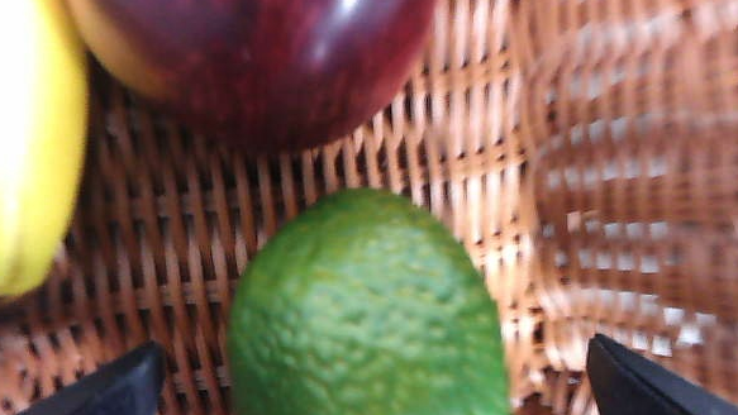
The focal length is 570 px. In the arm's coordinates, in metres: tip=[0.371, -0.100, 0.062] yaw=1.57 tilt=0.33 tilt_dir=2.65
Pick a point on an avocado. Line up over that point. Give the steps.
Avocado: at (369, 381)
Where the gripper would land: (382, 353)
Error right in the image ≈ -0.007 m
Error up in the image ≈ 0.003 m
Image right, in the arm's axes = (cos(yaw), sin(yaw)) = (cos(1.57), sin(1.57)) = (0.001, 1.000)
Image up, in the arm's axes = (-sin(yaw), cos(yaw)) = (-1.000, 0.001)
Move = error right × image right + error up × image up = -0.007 × (0.001, 1.000) + 0.003 × (-1.000, 0.001) = (-0.003, -0.007) m
Goal = tip + move = (0.371, -0.100) + (-0.003, -0.007) = (0.368, -0.107) m
Length of the move = √((-0.003)² + (-0.007)²) = 0.008 m
Lined up to begin with (within 0.02 m)? 0.008 < 0.02, so yes
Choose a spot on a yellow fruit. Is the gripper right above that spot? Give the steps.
Yellow fruit: at (8, 101)
Where the gripper would land: (382, 353)
Error right in the image ≈ -0.068 m
Error up in the image ≈ 0.052 m
Image right, in the arm's axes = (cos(yaw), sin(yaw)) = (cos(1.57), sin(1.57)) = (0.001, 1.000)
Image up, in the arm's axes = (-sin(yaw), cos(yaw)) = (-1.000, 0.001)
Move = error right × image right + error up × image up = -0.068 × (0.001, 1.000) + 0.052 × (-1.000, 0.001) = (-0.052, -0.068) m
Goal = tip + move = (0.371, -0.100) + (-0.052, -0.068) = (0.319, -0.168) m
Length of the move = √((-0.052)² + (-0.068)²) = 0.086 m
Lined up (within 0.02 m)? 0.086 ≥ 0.02, so no
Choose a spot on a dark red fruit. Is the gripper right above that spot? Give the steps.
Dark red fruit: at (256, 14)
Where the gripper would land: (382, 353)
Error right in the image ≈ -0.024 m
Error up in the image ≈ 0.062 m
Image right, in the arm's axes = (cos(yaw), sin(yaw)) = (cos(1.57), sin(1.57)) = (0.001, 1.000)
Image up, in the arm's axes = (-sin(yaw), cos(yaw)) = (-1.000, 0.001)
Move = error right × image right + error up × image up = -0.024 × (0.001, 1.000) + 0.062 × (-1.000, 0.001) = (-0.062, -0.024) m
Goal = tip + move = (0.371, -0.100) + (-0.062, -0.024) = (0.309, -0.124) m
Length of the move = √((-0.062)² + (-0.024)²) = 0.066 m
Lined up (within 0.02 m)? 0.066 ≥ 0.02, so no
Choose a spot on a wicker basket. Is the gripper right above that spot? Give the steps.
Wicker basket: at (622, 139)
Where the gripper would land: (382, 353)
Error right in the image ≈ 0.053 m
Error up in the image ≈ 0.045 m
Image right, in the arm's axes = (cos(yaw), sin(yaw)) = (cos(1.57), sin(1.57)) = (0.001, 1.000)
Image up, in the arm's axes = (-sin(yaw), cos(yaw)) = (-1.000, 0.001)
Move = error right × image right + error up × image up = 0.053 × (0.001, 1.000) + 0.045 × (-1.000, 0.001) = (-0.045, 0.053) m
Goal = tip + move = (0.371, -0.100) + (-0.045, 0.053) = (0.326, -0.047) m
Length of the move = √((-0.045)² + 0.053²) = 0.070 m
Lined up (within 0.02 m)? 0.070 ≥ 0.02, so no
